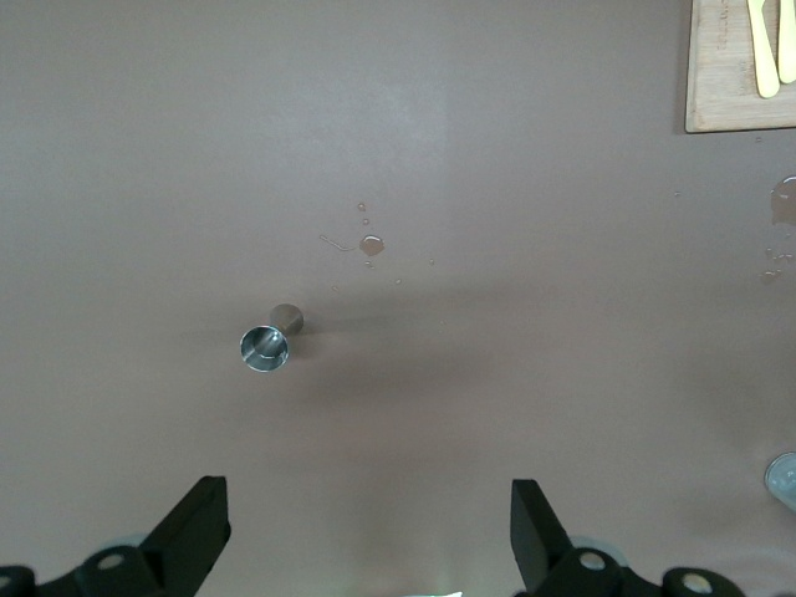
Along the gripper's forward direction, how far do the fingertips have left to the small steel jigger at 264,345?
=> 334 millimetres
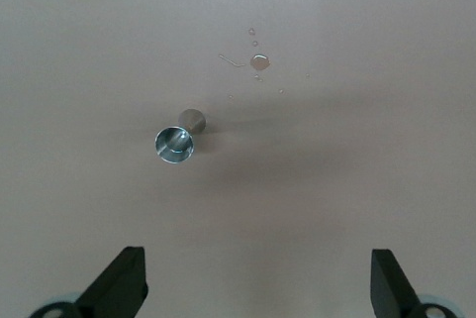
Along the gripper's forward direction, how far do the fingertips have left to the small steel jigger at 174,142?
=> 333 millimetres
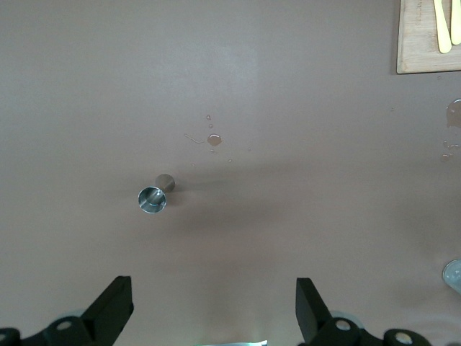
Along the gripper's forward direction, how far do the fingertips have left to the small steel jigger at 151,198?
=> 331 millimetres
